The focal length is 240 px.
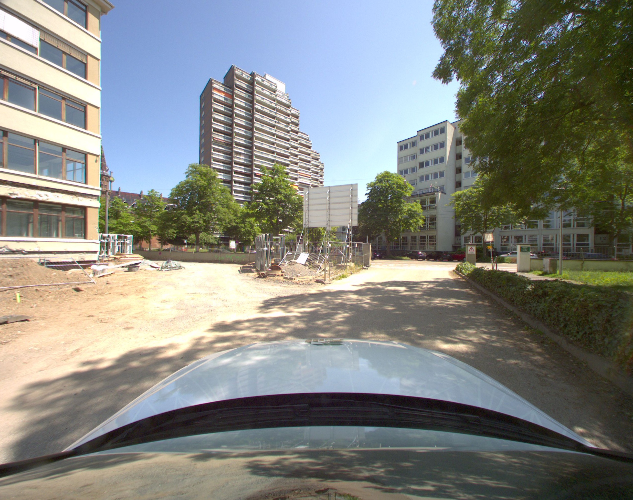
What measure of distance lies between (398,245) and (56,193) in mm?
46798

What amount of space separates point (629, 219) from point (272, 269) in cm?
4537

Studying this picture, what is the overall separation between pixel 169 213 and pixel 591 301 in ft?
127

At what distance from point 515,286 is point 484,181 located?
2.68 meters

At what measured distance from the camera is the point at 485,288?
8.29 metres

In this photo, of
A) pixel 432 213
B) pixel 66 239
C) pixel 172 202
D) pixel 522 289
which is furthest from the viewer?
pixel 432 213

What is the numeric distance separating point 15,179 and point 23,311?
16808 mm

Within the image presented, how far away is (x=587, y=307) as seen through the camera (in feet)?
10.4

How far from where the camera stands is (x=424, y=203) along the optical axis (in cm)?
4920

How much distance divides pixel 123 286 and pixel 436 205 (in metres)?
44.8

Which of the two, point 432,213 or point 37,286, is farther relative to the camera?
point 432,213

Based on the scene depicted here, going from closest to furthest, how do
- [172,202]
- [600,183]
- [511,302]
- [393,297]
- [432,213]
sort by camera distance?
[511,302], [393,297], [600,183], [172,202], [432,213]

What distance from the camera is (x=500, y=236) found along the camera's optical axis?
41.8 metres

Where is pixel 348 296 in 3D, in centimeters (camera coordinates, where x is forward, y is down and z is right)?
(802, 162, 93)

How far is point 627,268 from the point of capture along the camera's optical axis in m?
13.8

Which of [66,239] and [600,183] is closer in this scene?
[600,183]

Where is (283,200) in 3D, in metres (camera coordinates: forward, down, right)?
(25.73, -5.16, -4.02)

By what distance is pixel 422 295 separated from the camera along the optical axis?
804 cm

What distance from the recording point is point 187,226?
32006 mm

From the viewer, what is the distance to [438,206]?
4216 centimetres

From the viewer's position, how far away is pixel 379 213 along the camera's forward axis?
3619 centimetres

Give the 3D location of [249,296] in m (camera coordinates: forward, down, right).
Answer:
(8.37, 1.65, -2.51)
